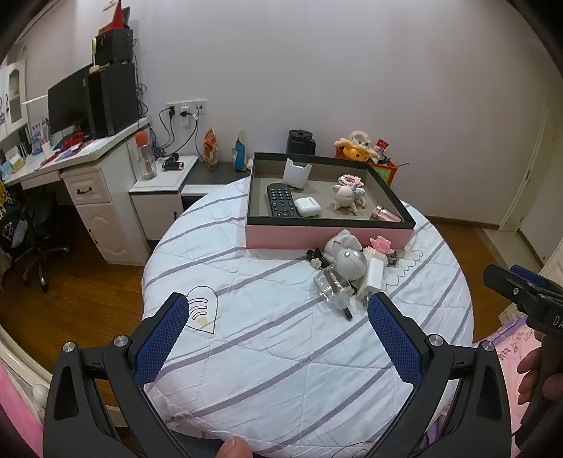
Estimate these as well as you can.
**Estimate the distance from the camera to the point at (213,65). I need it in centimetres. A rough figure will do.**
About 87 cm

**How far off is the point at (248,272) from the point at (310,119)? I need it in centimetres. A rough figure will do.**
About 109 cm

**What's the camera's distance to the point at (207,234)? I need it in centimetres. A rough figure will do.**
About 34 cm

